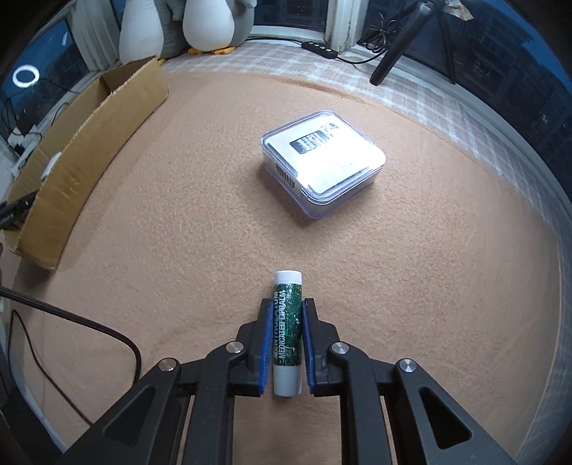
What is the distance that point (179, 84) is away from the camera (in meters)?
0.22

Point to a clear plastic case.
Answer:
[323,161]

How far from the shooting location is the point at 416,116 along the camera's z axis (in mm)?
198

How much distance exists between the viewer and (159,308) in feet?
0.42

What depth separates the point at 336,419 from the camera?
0.343ft

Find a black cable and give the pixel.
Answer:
[72,317]

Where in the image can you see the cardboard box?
[90,153]

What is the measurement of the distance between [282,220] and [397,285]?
0.09m

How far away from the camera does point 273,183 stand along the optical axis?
15.7cm

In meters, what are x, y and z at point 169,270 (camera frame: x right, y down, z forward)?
(-0.080, 0.016, 0.135)

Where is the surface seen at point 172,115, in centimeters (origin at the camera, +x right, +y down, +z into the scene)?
(-12.8, -14.9, 19.0)

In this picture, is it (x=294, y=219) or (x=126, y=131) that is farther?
(x=126, y=131)

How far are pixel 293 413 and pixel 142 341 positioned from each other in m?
0.11

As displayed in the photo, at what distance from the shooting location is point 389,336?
122 millimetres

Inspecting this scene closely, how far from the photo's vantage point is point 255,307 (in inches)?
5.06

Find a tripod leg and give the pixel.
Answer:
(397,50)

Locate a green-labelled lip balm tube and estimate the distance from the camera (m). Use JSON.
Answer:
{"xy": [287, 333], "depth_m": 0.105}

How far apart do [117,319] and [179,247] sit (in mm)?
76

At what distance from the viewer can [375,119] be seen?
7.31 inches

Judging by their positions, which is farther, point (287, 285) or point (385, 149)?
point (385, 149)

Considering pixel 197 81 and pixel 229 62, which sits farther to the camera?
pixel 229 62

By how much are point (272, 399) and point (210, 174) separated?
0.17 m
